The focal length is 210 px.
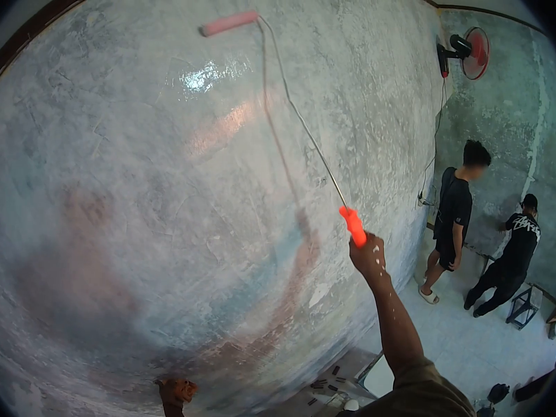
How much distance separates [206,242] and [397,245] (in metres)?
1.162

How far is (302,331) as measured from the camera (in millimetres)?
843

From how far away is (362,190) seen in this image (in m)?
0.685

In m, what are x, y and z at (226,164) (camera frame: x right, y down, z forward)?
(-0.094, -0.082, 0.381)

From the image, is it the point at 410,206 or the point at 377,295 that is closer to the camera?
the point at 377,295

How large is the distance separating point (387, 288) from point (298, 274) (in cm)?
30.8

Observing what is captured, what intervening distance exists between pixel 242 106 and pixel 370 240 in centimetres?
37.6

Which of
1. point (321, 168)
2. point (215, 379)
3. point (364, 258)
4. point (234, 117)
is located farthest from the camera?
point (215, 379)

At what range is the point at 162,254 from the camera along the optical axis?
364 mm

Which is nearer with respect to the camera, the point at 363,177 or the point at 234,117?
the point at 234,117

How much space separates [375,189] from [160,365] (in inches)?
37.54

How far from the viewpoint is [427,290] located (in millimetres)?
1743

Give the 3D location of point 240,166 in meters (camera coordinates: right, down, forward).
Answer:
(-0.071, -0.081, 0.399)

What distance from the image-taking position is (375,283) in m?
0.393

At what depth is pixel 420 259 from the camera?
6.011ft

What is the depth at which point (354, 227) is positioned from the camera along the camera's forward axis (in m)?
0.429

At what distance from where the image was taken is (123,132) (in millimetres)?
252

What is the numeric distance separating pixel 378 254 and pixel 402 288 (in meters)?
1.929

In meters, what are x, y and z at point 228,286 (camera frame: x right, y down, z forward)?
(-0.122, 0.193, 0.494)

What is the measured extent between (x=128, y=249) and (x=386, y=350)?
0.552m

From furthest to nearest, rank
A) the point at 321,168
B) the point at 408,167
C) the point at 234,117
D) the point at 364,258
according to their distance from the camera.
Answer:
the point at 408,167 > the point at 321,168 > the point at 364,258 > the point at 234,117

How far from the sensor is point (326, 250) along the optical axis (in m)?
0.689

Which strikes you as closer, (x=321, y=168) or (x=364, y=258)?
(x=364, y=258)
